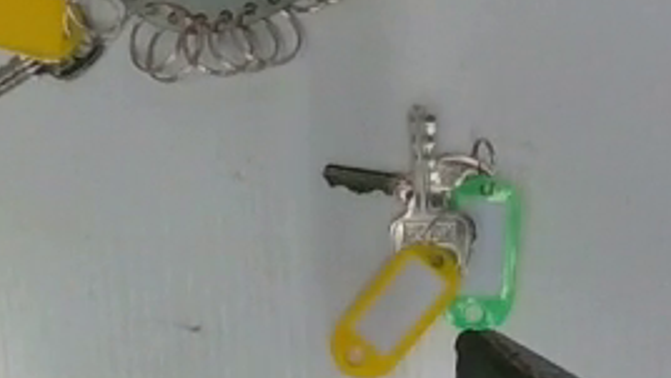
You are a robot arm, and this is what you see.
vertically in the picture, does the green tag go down or up to reach the yellow key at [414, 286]? Answer in JSON. -> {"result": "down"}
To be centred horizontally in the shot, must the green tag move to the right or to the left? Answer in JSON. -> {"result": "left"}
Considering the gripper fingers open to 2 in, is the yellow key too wide to fit between them? Answer in JSON. -> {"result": false}
